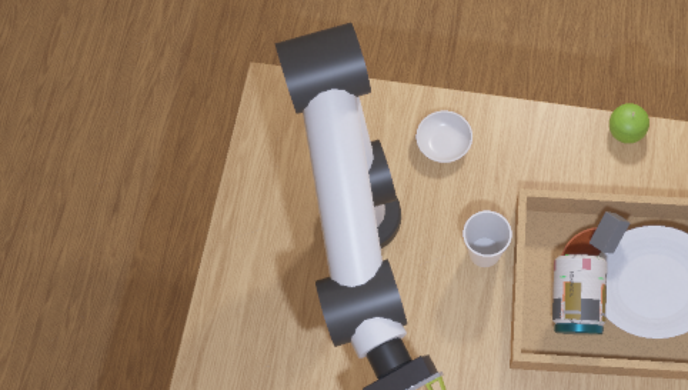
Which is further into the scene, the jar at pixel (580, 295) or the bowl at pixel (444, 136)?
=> bowl
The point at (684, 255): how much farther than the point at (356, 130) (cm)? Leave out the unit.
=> 19
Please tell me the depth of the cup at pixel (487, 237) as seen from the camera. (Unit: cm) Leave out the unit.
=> 158
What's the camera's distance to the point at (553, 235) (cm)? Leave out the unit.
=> 158
